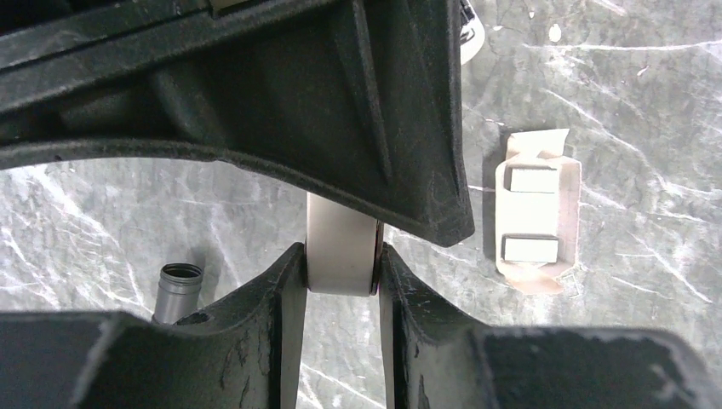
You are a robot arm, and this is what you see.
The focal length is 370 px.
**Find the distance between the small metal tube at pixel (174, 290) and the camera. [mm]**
210 millimetres

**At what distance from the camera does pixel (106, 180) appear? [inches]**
9.3 inches

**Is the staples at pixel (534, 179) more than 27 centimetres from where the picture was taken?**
No

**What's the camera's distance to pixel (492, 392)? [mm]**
32 millimetres

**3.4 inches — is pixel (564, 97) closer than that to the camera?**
No

